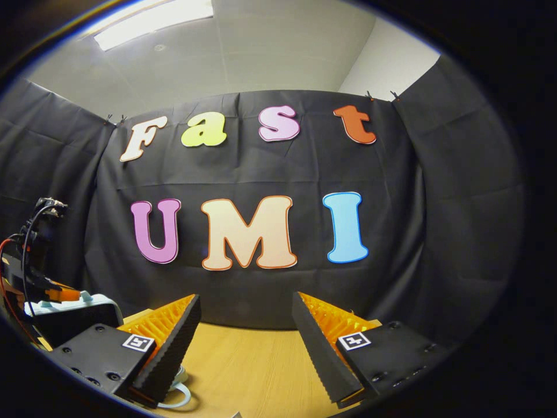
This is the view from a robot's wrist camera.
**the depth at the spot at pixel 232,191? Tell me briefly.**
75.9 cm from the camera.

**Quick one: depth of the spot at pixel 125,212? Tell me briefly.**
Close to 70.7 cm.

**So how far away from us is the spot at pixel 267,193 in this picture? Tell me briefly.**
That's 76.6 cm.

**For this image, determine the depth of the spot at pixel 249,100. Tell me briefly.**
Around 88.7 cm.

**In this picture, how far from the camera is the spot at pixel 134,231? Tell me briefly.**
Estimated at 70.0 cm.

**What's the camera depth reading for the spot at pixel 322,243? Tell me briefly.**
Its depth is about 72.7 cm.

